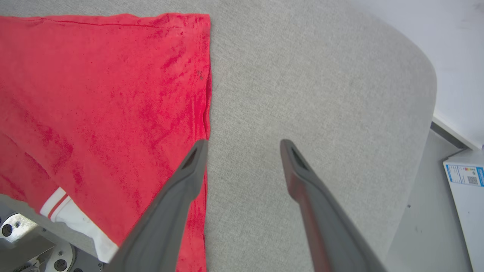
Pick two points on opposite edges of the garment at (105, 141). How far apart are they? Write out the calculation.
Real size ≈ 26.6 cm
Opposite edges: (105, 16), (105, 234)
Apparent size = 234 - 16 = 218 px
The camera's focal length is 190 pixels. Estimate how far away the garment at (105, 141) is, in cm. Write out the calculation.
Depth = focal length × real size / apparent size = 190 × 26.6 / 218 = 23.2 cm
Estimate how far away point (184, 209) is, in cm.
7.5
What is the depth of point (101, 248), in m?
0.209
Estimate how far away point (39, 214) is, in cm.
21.8
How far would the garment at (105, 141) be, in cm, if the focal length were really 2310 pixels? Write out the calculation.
Depth = focal length × real size / apparent size = 2310 × 26.6 / 218 = 281.9 cm
